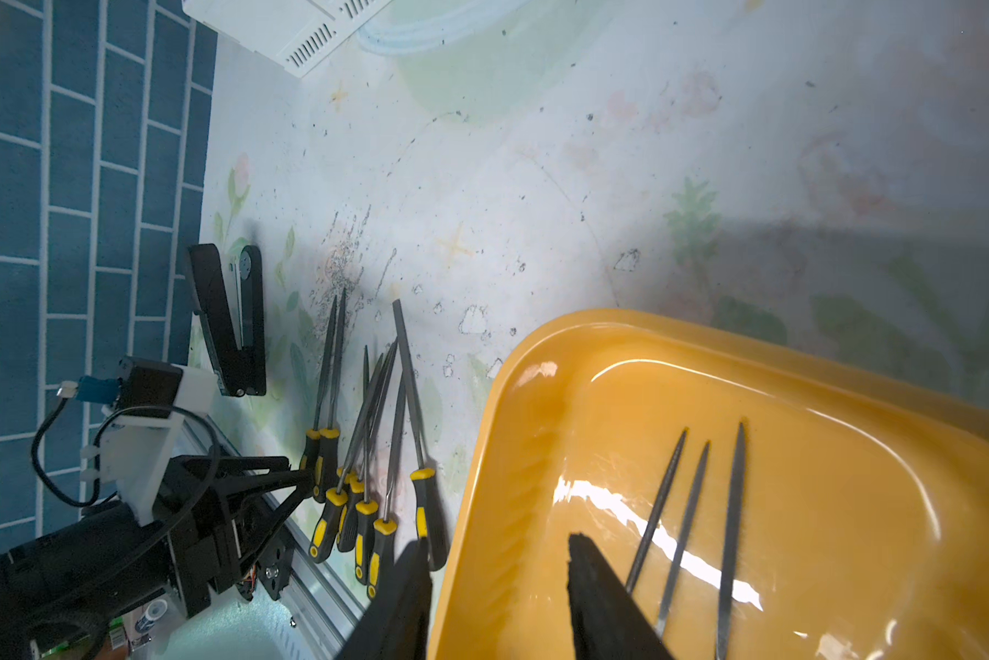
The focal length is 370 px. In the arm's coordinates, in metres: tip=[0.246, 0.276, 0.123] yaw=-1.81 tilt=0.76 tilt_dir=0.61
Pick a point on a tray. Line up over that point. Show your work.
Tray: at (874, 560)
Going straight down, the gripper lands at: (619, 453)
Offset right in the picture ≈ 0.090 m
Offset up in the picture ≈ -0.021 m
Picture right, in the arm's axes = (cos(yaw), sin(yaw)) = (cos(-1.81), sin(-1.81)) = (-0.237, -0.972)
Picture up, in the arm's axes = (-sin(yaw), cos(yaw)) = (0.972, -0.237)
Move = offset right × picture right + offset up × picture up = 0.090 × (-0.237, -0.972) + (-0.021) × (0.972, -0.237) = (-0.042, -0.083) m
New position = tip + move = (0.246, 0.276) + (-0.042, -0.083) = (0.204, 0.193) m
Length of the move = √((-0.042)² + (-0.083)²) = 0.093 m
Lined up before moving (within 0.02 m)? 0.093 ≥ 0.02, so no
